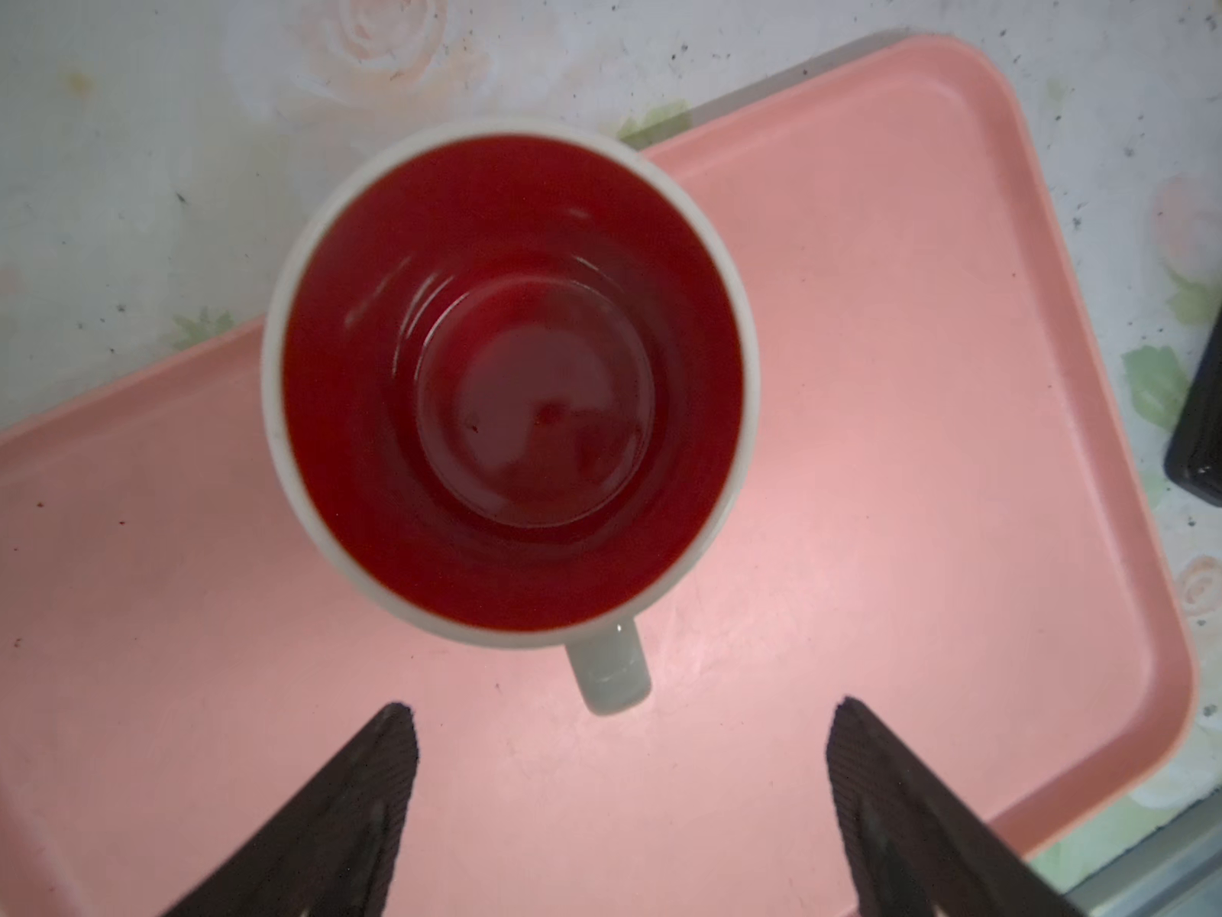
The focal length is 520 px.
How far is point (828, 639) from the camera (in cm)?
18.7
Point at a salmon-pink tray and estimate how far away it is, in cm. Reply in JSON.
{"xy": [152, 660], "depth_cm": 15.5}
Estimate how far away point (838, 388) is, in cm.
18.4
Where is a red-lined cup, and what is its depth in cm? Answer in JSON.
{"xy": [514, 364], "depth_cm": 16.1}
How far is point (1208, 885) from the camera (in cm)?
22.1
